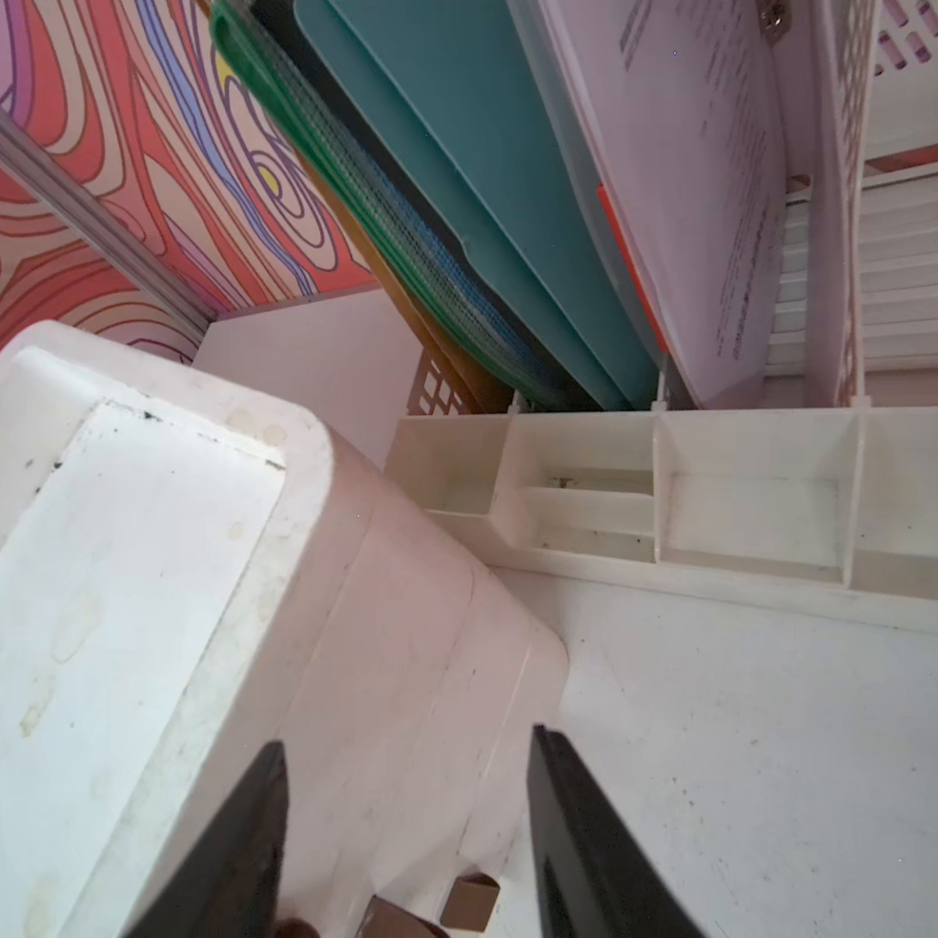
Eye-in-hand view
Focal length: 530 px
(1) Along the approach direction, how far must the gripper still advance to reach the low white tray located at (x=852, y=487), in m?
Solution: Still 0.144 m.
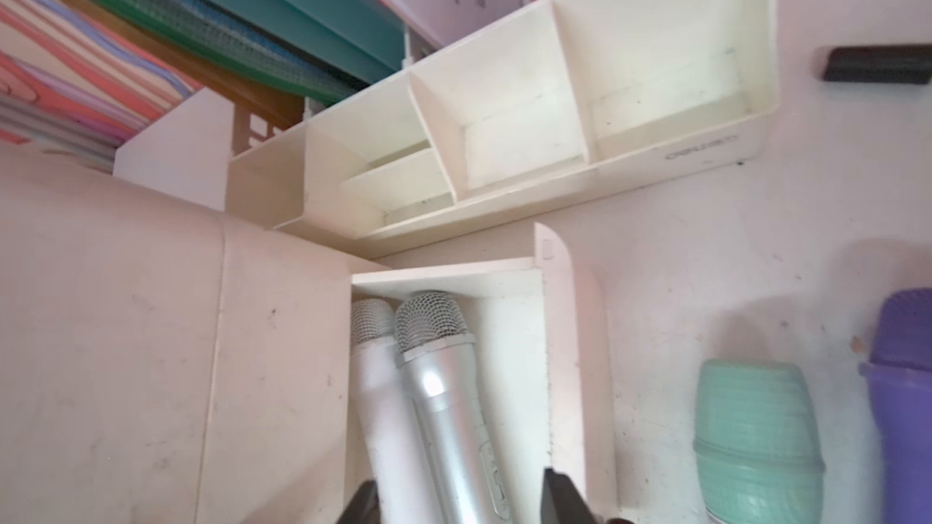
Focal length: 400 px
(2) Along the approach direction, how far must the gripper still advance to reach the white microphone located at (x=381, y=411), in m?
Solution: Still 0.117 m.
